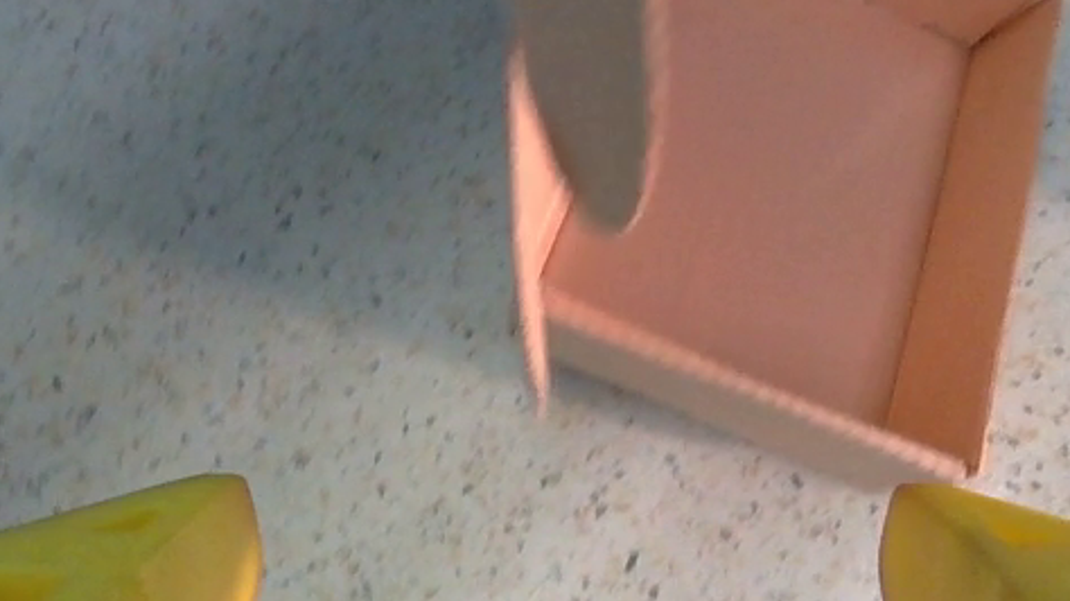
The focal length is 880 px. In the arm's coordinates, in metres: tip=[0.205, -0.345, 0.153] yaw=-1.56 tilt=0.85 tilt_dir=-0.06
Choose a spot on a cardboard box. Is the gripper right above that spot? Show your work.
Cardboard box: at (777, 62)
Going straight down, the gripper lands at: (526, 540)
Error right in the image ~ 0.075 m
Error up in the image ~ 0.138 m
Image right, in the arm's axes = (cos(yaw), sin(yaw)) = (cos(-1.56), sin(-1.56)) = (0.011, -1.000)
Image up, in the arm's axes = (-sin(yaw), cos(yaw)) = (1.000, 0.011)
Move = error right * image right + error up * image up = 0.075 * (0.011, -1.000) + 0.138 * (1.000, 0.011) = (0.139, -0.073) m
Target = tip + move = (0.205, -0.345) + (0.139, -0.073) = (0.344, -0.418) m
Length of the move = sqrt(0.139**2 + (-0.073)**2) = 0.157 m
Lined up (within 0.02 m)? 0.157 >= 0.02, so no
